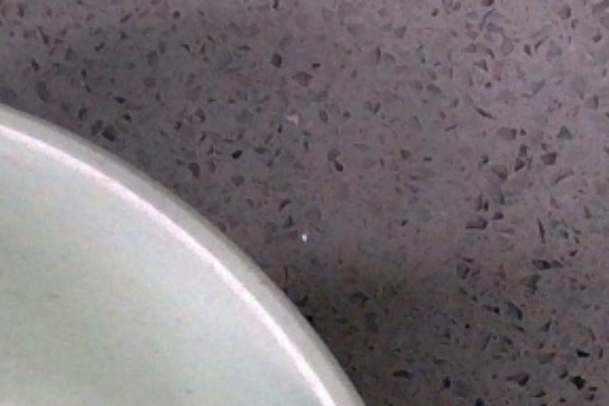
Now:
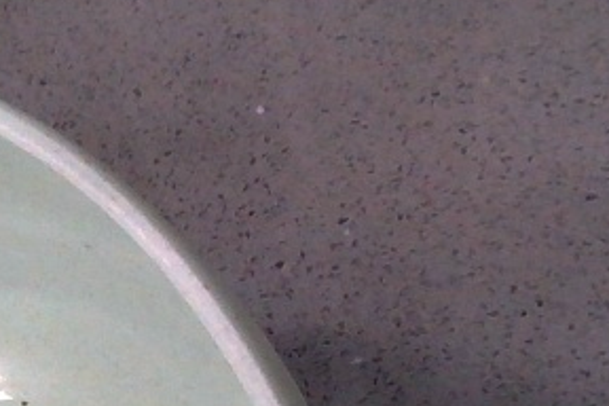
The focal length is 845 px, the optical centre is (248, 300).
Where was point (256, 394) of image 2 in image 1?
moved
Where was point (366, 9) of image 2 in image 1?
out of view
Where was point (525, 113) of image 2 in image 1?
out of view
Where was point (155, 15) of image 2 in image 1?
out of view
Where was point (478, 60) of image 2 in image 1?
out of view
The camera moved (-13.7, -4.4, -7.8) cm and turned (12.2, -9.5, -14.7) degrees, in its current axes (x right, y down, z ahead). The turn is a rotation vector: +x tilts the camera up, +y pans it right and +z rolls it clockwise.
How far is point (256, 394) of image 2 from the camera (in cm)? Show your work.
In image 1: it moved, so can't triangulate
Depth by eye ≈ 7.8 cm
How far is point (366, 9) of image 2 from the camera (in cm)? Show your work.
In image 1: out of view, so can't triangulate
Depth by eye ≈ 30.2 cm
